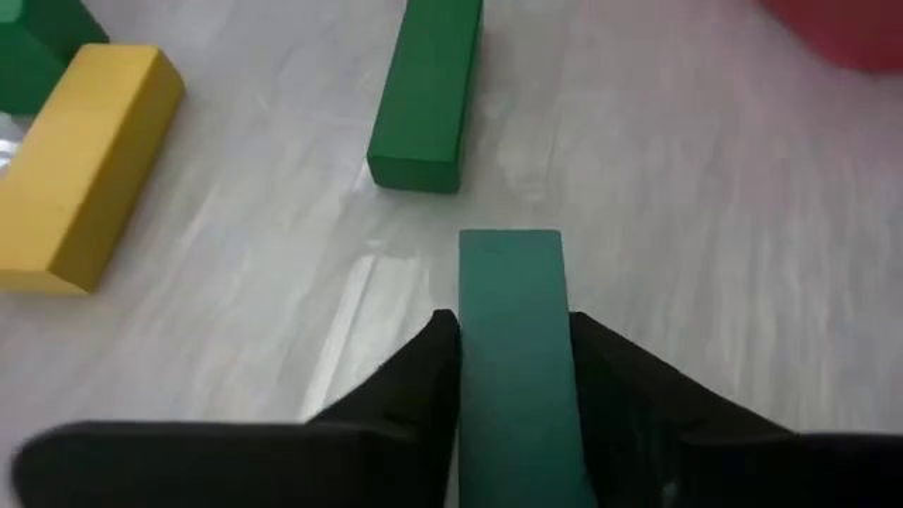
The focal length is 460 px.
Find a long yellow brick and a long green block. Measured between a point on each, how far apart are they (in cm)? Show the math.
Long yellow brick: pixel (85, 162), depth ~ 11.1 cm
Long green block: pixel (426, 92), depth ~ 11.9 cm
Difference in the image plane ~ 8.6 cm
Depth difference = 11.9 - 11.1 = 0.8 cm
Straight-line distance = sqrt(difference in the image plane**2 + depth difference**2) = sqrt(8.6**2 + 0.8**2) = 8.6 cm
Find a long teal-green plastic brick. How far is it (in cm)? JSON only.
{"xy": [511, 339], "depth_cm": 9.0}
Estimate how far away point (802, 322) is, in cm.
10.5
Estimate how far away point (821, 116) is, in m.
0.130
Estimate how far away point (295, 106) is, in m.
0.136
